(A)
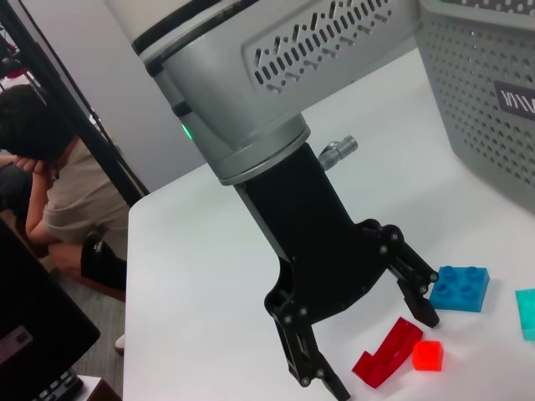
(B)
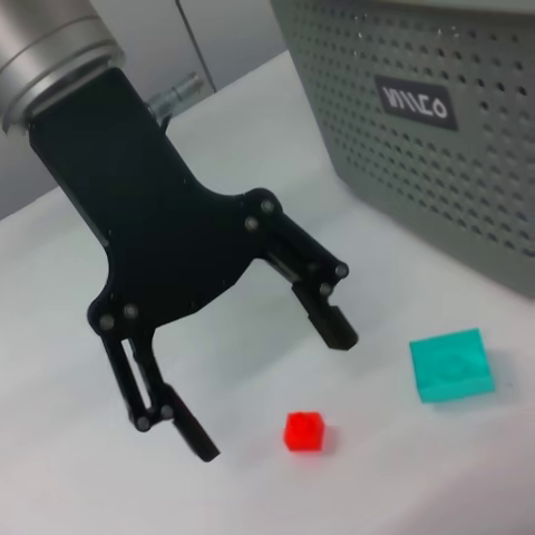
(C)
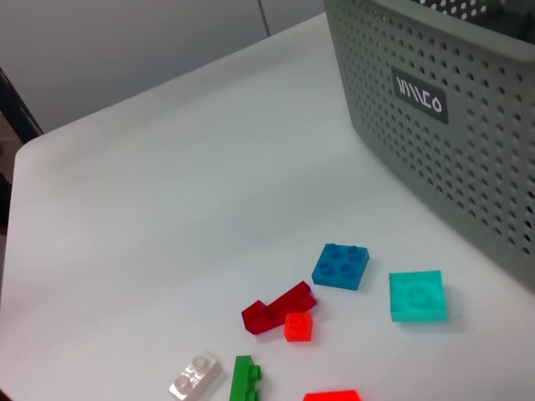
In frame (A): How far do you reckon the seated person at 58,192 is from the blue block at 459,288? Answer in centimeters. 123.7 cm
